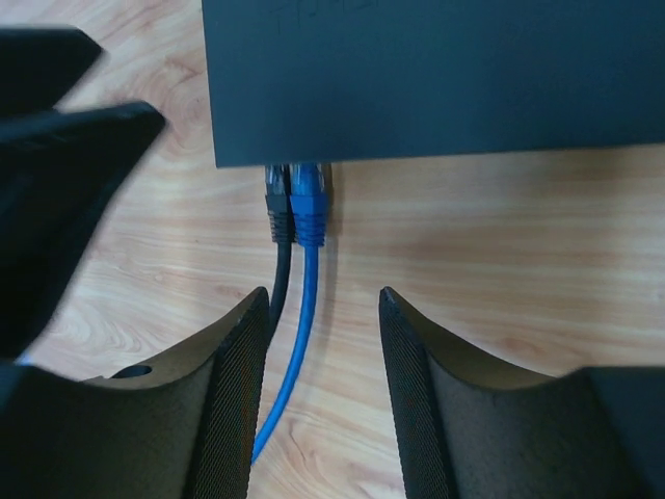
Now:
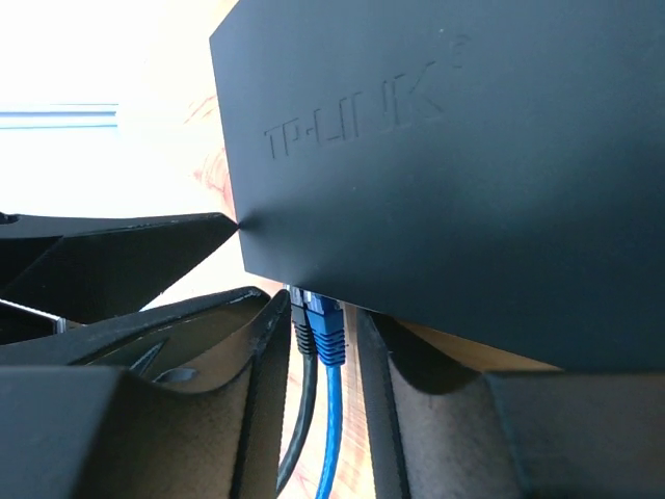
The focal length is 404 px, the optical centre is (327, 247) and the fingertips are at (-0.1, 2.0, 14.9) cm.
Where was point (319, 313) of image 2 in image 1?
[306, 195]
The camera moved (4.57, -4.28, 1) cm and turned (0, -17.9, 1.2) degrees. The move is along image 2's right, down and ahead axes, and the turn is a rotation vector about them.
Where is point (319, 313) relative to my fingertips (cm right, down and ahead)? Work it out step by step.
Match in image 1: (306, 195)
Lens distortion: small
Corrected for the turn = (306, 195) rotated by (0, 17.9, -1.2) degrees = (434, 192)
Shift in y = 192 - 313 = -121 px
Pixels from centre = 192 - 247 = -55 px
Depth = (focal length * move down - pixels from centre * move ahead) / shift = (404 * (-4.28) - (-55) * 1) / (-121) = (-1729.12 - (-55)) / (-121) = -1674.12 / (-121) = 13.8 cm
Right of the camera = (x - centre x) * depth / focal length = (319 - 327) * 13.8 / 404 = -0.3 cm
Down from the camera = (y - centre y) * depth / focal length = (313 - 247) * 13.8 / 404 = 2.3 cm
From the fingertips = (right, down, depth) - fingertips = (-0.3, 2.3, 13.8) - (-0.1, 2.0, 14.9) = (-0.2, 0.3, -1.1) cm
Between the fingers? yes
